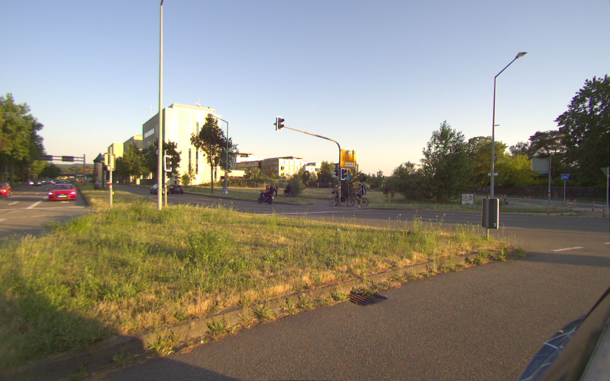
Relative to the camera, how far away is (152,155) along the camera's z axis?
68351mm

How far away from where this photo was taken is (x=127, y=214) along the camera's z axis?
11.5 m

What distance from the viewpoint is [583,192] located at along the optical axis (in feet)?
161

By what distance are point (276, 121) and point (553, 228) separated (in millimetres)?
15953

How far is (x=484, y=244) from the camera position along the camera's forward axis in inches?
286

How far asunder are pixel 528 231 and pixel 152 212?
46.0 feet

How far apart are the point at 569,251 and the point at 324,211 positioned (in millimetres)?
12796

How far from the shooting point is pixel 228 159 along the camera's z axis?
45963 mm

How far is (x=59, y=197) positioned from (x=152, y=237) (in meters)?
24.2

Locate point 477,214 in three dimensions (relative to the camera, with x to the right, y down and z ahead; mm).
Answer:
(10323, 1548, 18462)

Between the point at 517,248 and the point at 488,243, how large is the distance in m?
0.69

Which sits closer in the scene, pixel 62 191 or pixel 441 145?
pixel 62 191

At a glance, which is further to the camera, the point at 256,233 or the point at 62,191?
the point at 62,191

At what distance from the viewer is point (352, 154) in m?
26.7

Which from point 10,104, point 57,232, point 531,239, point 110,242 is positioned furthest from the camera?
point 10,104

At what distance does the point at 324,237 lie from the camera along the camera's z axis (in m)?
7.73

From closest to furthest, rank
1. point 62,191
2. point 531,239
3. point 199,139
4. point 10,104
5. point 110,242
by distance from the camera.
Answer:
point 110,242, point 531,239, point 62,191, point 199,139, point 10,104

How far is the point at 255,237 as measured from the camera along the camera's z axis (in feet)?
25.3

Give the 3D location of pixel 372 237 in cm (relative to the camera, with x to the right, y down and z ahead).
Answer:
(176, 119, 774)

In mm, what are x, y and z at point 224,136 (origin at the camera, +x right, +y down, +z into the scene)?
(-10850, -6901, 44982)

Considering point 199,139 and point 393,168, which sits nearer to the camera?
point 393,168

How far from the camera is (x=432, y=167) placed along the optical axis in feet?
102

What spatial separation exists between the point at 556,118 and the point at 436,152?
43135 millimetres
